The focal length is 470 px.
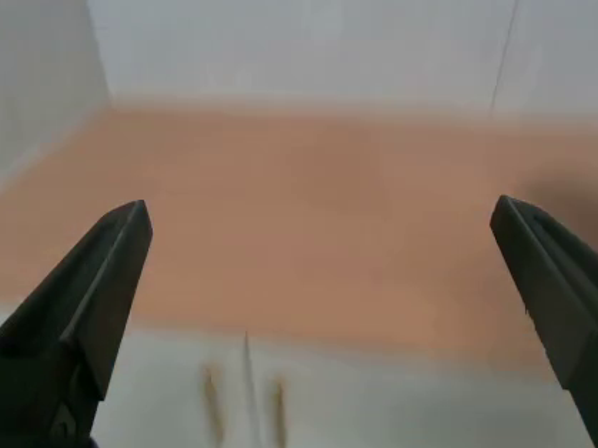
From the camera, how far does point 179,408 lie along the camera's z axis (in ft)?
2.003

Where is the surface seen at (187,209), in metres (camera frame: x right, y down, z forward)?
(-0.145, -0.020, 0.593)

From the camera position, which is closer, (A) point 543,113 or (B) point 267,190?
(B) point 267,190

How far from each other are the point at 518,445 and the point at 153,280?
18.21 inches

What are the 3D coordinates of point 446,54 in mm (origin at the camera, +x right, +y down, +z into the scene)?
(269, -311, 851)

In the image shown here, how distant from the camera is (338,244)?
0.532m

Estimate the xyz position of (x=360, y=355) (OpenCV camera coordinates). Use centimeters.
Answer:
(6.1, 13.2, 45.9)

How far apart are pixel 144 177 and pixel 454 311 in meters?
0.459

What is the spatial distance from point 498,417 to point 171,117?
696mm

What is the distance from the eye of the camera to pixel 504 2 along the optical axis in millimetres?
784

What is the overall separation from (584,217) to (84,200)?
0.644m

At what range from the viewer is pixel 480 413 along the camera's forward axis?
1.628 feet

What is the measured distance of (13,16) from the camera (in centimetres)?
70.4

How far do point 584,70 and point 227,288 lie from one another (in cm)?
76.6

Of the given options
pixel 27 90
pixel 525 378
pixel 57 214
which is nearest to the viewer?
pixel 525 378

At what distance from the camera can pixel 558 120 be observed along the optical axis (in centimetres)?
81.2

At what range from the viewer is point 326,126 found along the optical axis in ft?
2.603

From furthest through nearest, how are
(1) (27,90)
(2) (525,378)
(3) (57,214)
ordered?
(1) (27,90) → (3) (57,214) → (2) (525,378)

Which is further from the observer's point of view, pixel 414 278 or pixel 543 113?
pixel 543 113

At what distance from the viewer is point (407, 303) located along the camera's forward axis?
1.494 feet

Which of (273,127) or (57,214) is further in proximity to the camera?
(273,127)

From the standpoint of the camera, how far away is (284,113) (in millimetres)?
842

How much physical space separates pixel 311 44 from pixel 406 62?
0.180 m
